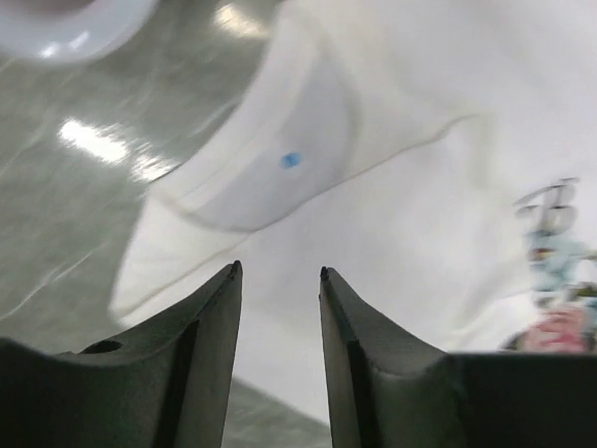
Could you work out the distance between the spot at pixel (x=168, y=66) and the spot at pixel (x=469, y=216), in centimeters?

Roughly 22.1cm in a straight line.

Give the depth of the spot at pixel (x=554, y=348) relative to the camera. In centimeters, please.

The depth is 34.8cm.

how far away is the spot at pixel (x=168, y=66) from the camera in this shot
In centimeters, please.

It's 22.8cm away.

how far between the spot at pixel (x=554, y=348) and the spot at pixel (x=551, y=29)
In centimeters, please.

I get 25.7cm.

